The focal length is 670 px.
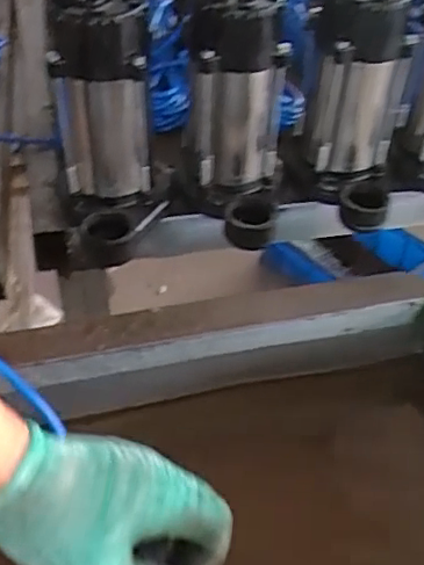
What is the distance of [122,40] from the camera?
0.599 m

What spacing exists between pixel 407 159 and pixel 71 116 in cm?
39.5

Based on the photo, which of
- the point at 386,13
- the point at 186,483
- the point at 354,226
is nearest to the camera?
the point at 186,483

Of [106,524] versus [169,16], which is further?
[169,16]

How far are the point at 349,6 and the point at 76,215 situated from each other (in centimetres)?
34.6

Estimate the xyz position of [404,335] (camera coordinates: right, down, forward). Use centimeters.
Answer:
(20.1, 5.6, 69.4)

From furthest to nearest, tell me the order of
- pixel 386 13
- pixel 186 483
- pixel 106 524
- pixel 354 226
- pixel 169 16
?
pixel 169 16 → pixel 354 226 → pixel 386 13 → pixel 186 483 → pixel 106 524

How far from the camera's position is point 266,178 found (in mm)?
738

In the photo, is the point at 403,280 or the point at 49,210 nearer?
the point at 403,280

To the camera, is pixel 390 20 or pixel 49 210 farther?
pixel 49 210

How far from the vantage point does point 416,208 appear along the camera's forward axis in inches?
31.93

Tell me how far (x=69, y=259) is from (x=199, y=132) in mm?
201

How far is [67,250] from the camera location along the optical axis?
2.423 ft

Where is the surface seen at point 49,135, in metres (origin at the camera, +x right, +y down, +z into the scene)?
(-0.209, -0.191, 0.868)

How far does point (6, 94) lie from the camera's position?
94.3 centimetres

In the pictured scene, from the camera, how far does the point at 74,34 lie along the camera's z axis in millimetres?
611

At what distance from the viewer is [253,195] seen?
73.3cm

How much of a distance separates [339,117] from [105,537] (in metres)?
0.504

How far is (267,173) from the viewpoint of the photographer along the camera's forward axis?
735 millimetres

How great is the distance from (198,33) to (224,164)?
14.5 centimetres

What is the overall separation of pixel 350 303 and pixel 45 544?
38.1 cm

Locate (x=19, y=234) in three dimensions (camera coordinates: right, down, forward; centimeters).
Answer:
(-41.8, -10.4, 147.2)

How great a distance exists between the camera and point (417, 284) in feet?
2.200
